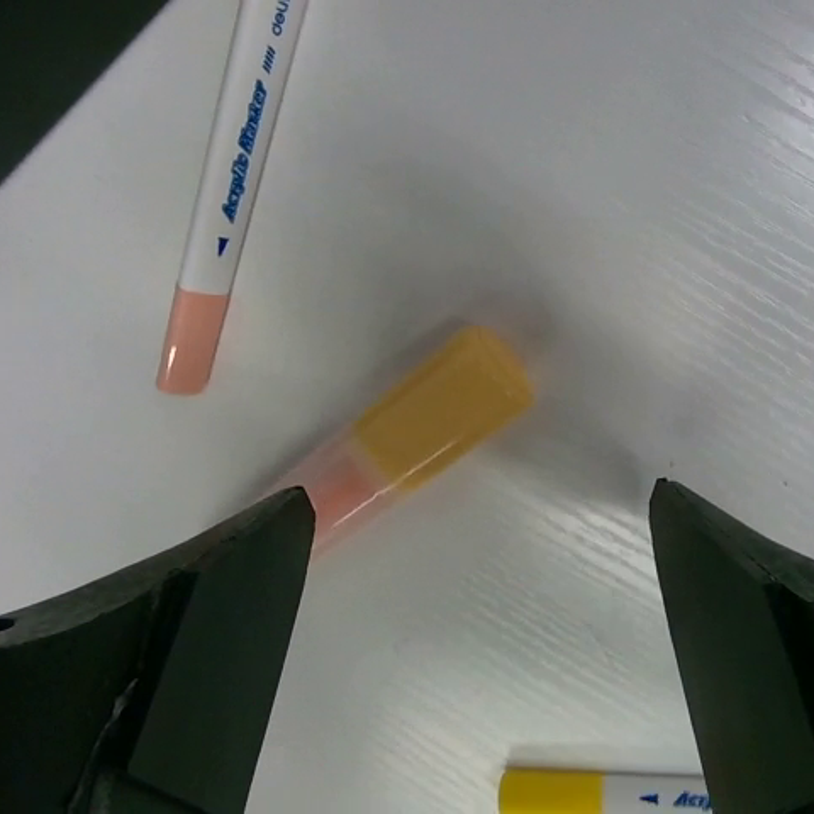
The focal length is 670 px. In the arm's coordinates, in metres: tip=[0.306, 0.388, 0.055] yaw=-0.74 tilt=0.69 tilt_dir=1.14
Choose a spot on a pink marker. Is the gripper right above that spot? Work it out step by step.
Pink marker: at (268, 24)
Spot straight below the gripper: (506, 465)
Gap right in the image ≈ -0.049 m
Gap up in the image ≈ 0.104 m
Image right, in the arm's axes = (cos(yaw), sin(yaw)) = (cos(-0.74), sin(-0.74)) = (0.738, -0.674)
Image up, in the arm's axes = (-sin(yaw), cos(yaw)) = (0.674, 0.738)
Move = gap right × image right + gap up × image up = -0.049 × (0.738, -0.674) + 0.104 × (0.674, 0.738) = (0.034, 0.110) m
Target = tip + move = (0.306, 0.388) + (0.034, 0.110) = (0.340, 0.498) m
Length of the move = √(0.034² + 0.110²) = 0.115 m
Lined up (within 0.02 m)? 0.115 ≥ 0.02, so no
